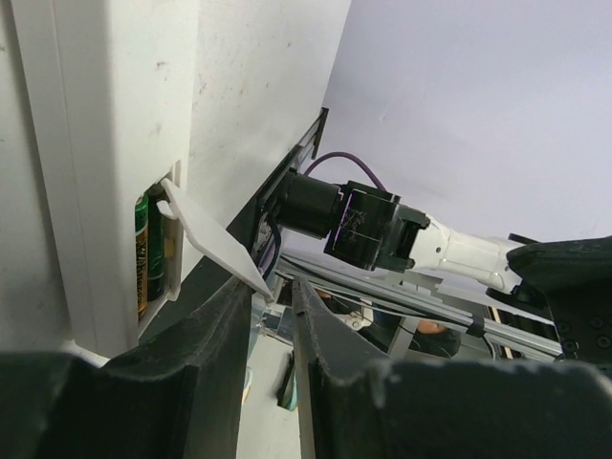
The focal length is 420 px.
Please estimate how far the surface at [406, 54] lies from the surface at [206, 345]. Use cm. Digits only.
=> 66.2
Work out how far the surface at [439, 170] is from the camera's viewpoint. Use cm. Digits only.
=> 71.9
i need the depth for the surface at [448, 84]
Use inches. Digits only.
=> 25.9
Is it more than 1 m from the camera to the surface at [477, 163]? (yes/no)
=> No.
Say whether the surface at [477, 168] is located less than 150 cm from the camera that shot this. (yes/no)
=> Yes.
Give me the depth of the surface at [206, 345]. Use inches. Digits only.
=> 3.2
